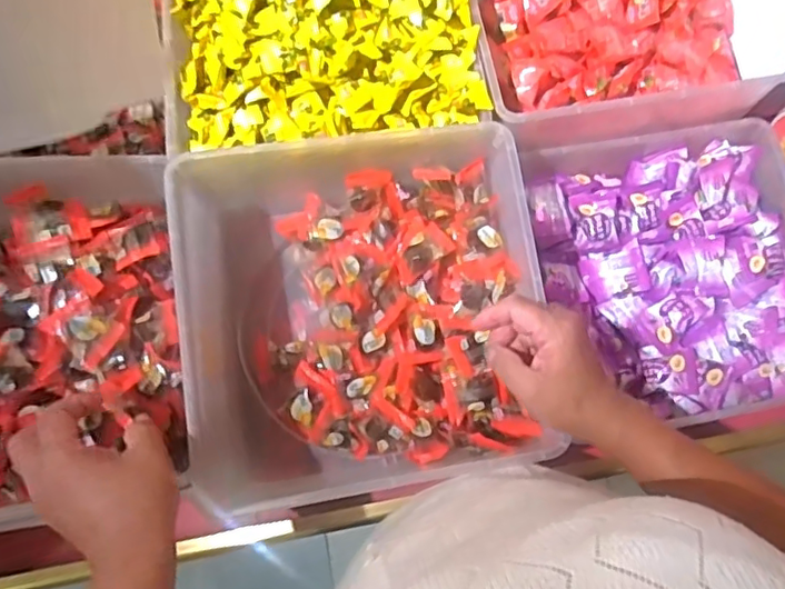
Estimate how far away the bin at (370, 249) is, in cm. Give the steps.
Edges: (179, 337), (543, 292)
Physical size ~ 33.0 cm
Apparent size = sqrt((543 - 179)**2 + (337 - 292)**2) = 367 px
Focal length ~ 650 px
Depth = focal length * physical size / apparent size = 650 * 33.0 / 367 = 58.4 cm
